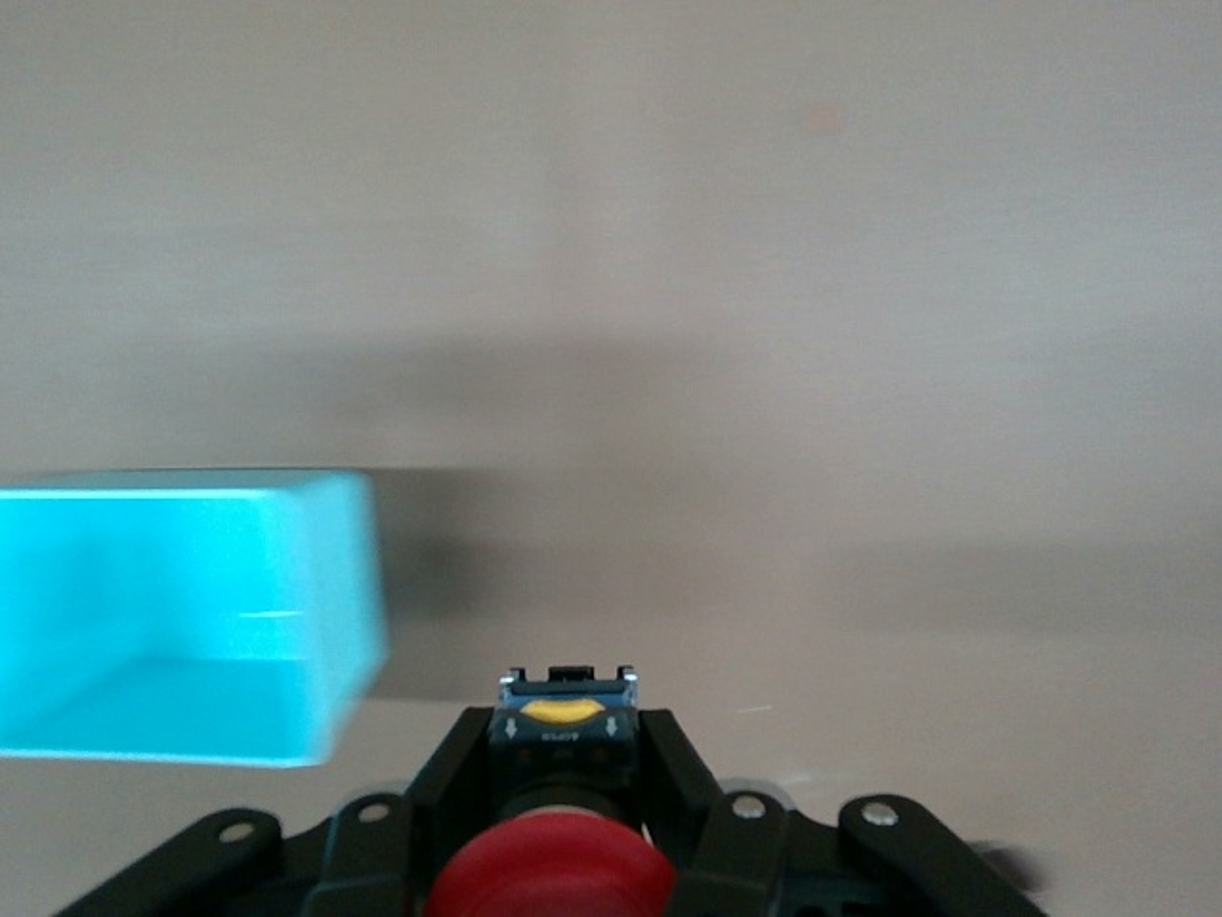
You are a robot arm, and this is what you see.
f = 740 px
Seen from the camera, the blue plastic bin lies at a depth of 36 cm.
